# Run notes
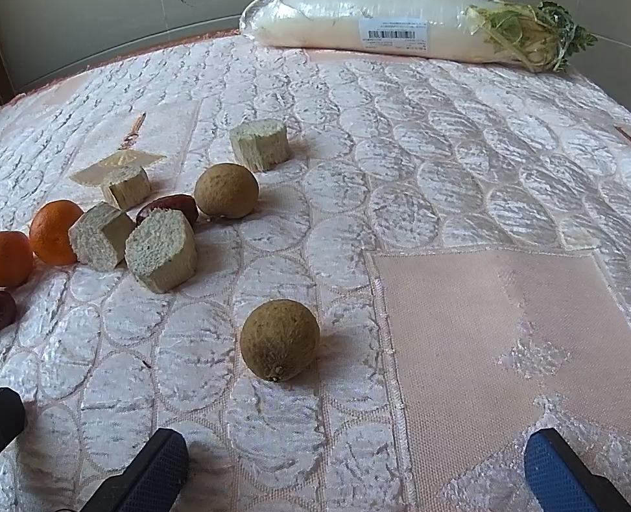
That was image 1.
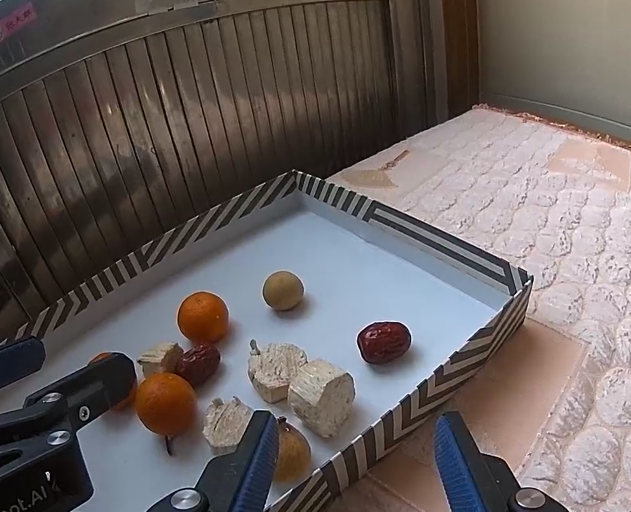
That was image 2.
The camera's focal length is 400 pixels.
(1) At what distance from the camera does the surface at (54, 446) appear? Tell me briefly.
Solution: Roughly 7.6 cm.
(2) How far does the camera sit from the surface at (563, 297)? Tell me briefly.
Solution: 22.4 cm or so.
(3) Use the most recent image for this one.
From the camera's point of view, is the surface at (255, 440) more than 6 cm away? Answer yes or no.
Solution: yes
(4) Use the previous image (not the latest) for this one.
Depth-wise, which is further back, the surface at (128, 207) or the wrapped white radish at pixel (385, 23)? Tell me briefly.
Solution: I'd go with the wrapped white radish at pixel (385, 23).
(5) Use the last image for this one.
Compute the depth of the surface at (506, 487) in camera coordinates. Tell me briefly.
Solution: 6.8 cm, roughly.
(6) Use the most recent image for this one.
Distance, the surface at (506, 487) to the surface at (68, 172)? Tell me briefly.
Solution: I'd say 40.4 cm.
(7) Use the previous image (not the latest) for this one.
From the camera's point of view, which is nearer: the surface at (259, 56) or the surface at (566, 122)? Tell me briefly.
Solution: That's the surface at (566, 122).
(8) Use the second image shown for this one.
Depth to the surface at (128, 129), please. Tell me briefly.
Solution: The depth is 36.2 cm.
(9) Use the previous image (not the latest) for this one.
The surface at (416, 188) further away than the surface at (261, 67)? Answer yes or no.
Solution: no
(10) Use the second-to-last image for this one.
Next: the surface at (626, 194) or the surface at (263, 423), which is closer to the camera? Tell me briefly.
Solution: Should be the surface at (263, 423).
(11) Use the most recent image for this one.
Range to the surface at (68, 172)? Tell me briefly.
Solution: Close to 32.7 cm.
